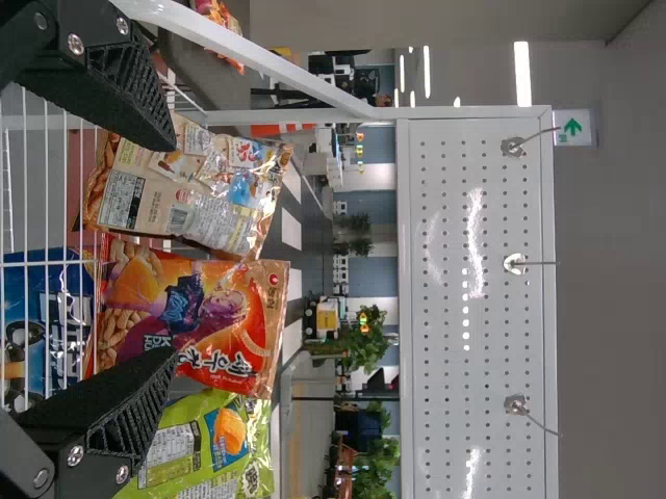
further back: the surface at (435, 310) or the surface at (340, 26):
The surface at (340, 26)
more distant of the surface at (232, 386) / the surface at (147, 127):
The surface at (232, 386)
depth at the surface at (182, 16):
30.3 cm
